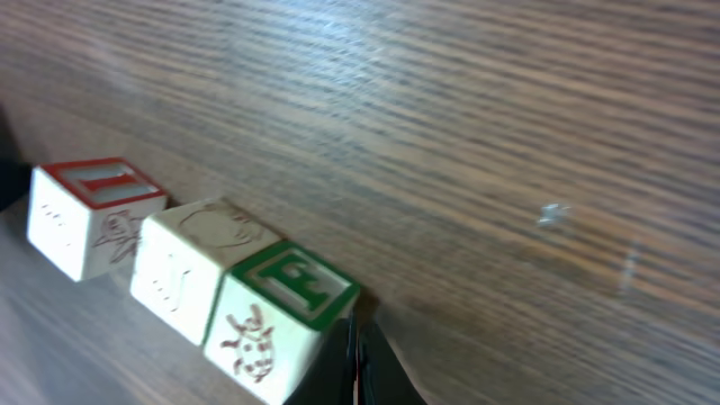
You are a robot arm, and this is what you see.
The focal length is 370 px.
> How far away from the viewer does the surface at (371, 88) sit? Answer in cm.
roughly 10.0 centimeters
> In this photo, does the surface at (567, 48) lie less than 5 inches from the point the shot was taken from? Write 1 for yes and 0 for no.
1
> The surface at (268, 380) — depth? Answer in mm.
roughly 99 millimeters
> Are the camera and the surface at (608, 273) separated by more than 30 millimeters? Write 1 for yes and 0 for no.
1
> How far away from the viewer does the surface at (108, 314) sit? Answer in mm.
roughly 175 millimeters
